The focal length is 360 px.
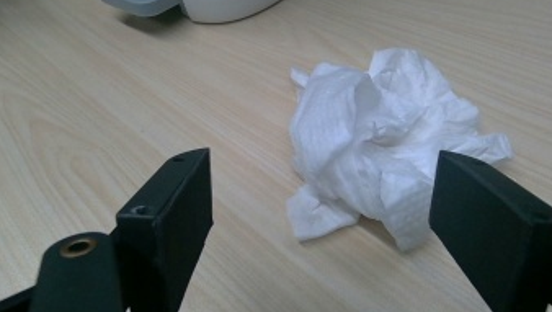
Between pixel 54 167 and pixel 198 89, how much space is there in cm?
9.7

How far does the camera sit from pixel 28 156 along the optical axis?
0.213m

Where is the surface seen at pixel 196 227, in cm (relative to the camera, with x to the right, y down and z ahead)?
(-1.9, 1.7, 8.7)

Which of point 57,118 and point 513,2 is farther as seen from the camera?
point 513,2

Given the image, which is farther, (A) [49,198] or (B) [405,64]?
(B) [405,64]

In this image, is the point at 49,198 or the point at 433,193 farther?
the point at 49,198

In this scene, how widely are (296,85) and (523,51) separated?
16.3 centimetres

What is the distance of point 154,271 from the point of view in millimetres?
68

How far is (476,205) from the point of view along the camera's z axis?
0.079 m

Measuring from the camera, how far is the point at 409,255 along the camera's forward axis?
0.157m

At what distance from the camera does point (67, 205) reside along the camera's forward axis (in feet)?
0.619

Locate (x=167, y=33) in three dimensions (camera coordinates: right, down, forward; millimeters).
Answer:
(-88, -100, 287)

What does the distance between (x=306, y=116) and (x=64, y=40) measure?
0.244m

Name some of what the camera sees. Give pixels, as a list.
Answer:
- crumpled white tissue (382, 146)

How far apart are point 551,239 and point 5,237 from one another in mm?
218

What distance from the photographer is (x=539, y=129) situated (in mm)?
195

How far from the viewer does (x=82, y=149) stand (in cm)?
21.3

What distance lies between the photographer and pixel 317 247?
163mm
